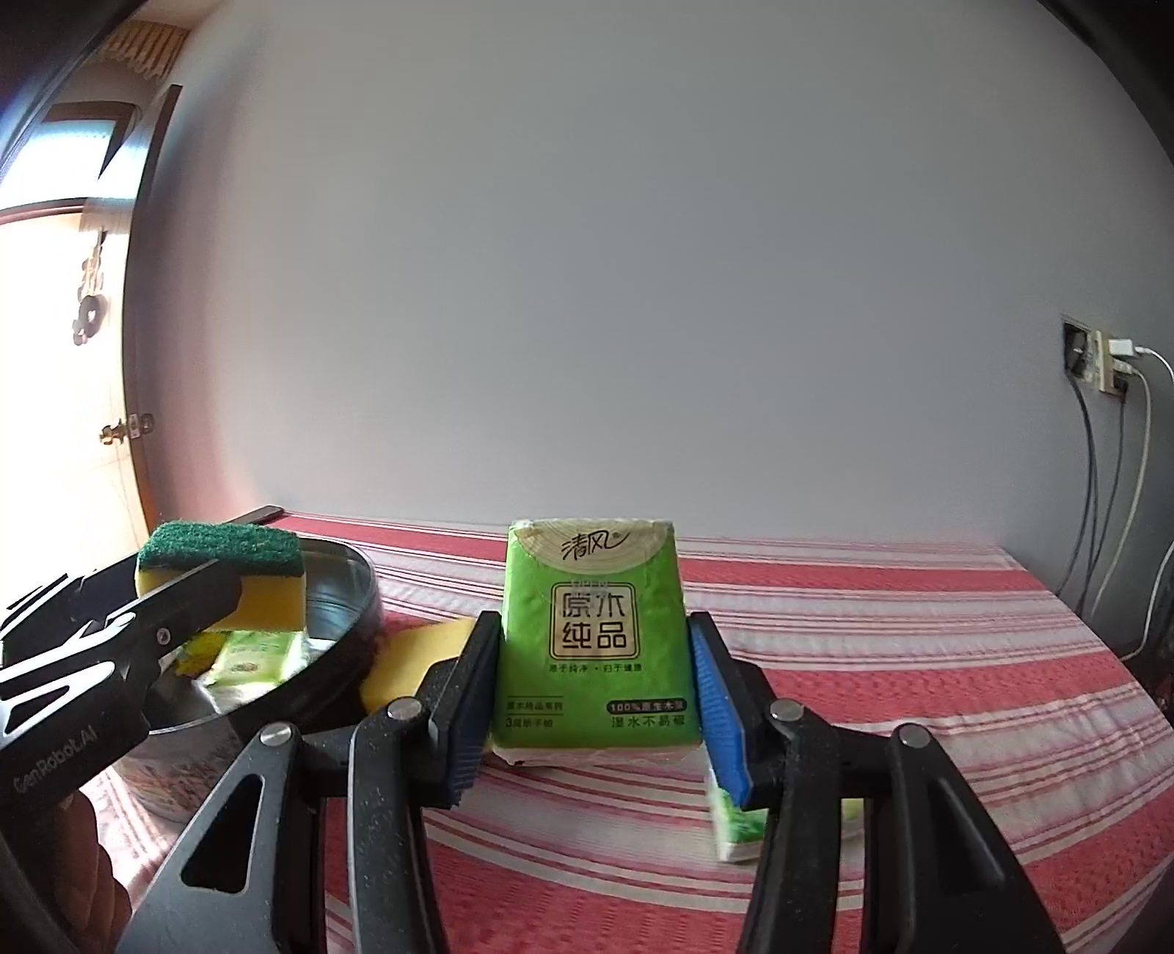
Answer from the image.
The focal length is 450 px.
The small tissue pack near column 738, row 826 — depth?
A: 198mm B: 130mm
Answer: B
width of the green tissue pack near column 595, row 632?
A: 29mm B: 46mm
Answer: B
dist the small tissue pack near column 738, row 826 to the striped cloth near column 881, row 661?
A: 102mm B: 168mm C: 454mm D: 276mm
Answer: B
